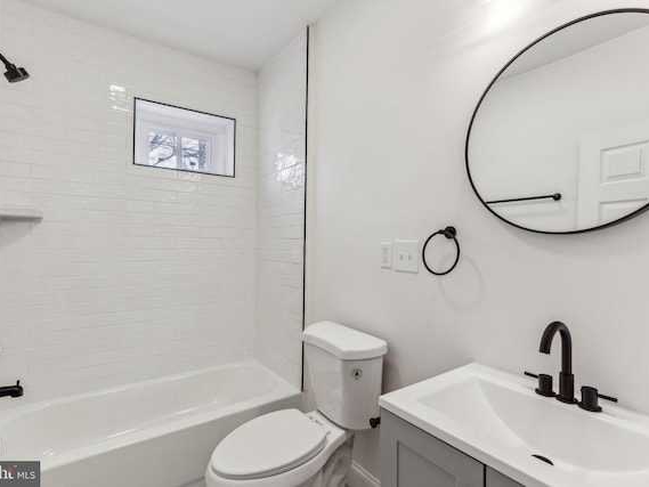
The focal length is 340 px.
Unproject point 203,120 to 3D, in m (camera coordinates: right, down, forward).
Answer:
(-0.92, -0.94, 2.59)

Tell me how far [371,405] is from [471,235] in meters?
0.86

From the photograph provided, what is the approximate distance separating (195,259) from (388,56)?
5.96ft

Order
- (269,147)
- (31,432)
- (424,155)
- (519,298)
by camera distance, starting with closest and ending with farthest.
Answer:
(519,298), (424,155), (31,432), (269,147)

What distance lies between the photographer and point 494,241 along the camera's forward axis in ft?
3.82

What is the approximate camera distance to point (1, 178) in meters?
1.84

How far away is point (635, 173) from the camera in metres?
0.85

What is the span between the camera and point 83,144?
2.08 m

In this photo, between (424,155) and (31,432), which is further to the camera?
(31,432)

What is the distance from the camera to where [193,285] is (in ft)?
8.08

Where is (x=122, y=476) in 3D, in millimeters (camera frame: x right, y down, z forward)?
(-925, 1066, 1558)

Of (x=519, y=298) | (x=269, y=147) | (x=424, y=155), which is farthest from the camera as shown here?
(x=269, y=147)

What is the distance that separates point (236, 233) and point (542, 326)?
6.96 feet

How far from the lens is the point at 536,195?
1045 millimetres

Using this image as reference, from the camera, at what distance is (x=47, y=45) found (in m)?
1.97

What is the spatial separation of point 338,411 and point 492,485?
0.88 meters

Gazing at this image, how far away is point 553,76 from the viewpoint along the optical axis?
1014 mm

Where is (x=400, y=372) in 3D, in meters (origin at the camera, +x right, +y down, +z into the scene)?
(0.34, 0.57, 1.49)

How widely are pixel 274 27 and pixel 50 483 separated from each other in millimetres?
2573

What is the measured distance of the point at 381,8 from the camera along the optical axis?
1618 mm

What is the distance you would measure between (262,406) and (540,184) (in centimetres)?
181

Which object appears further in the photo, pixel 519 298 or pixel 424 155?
pixel 424 155

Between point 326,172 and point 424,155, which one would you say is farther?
point 326,172
